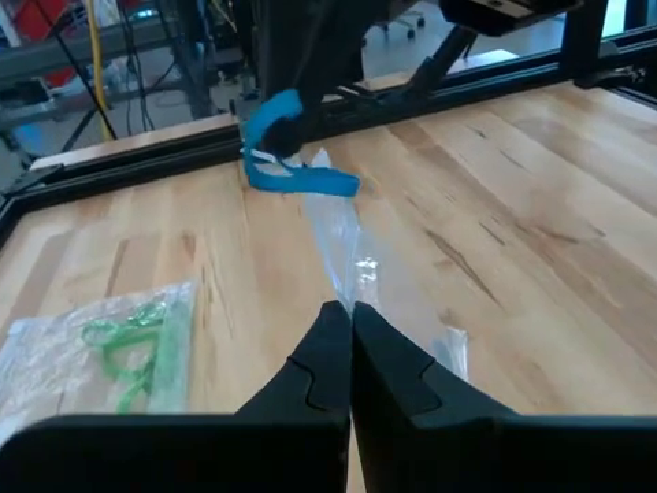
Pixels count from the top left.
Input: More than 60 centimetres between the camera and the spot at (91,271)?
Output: no
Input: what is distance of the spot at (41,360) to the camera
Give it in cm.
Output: 32.0
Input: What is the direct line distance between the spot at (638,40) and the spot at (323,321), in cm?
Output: 72.7
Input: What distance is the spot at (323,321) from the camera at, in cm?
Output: 9.1
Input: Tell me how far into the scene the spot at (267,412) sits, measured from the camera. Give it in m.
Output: 0.056
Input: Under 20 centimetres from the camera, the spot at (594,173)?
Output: no
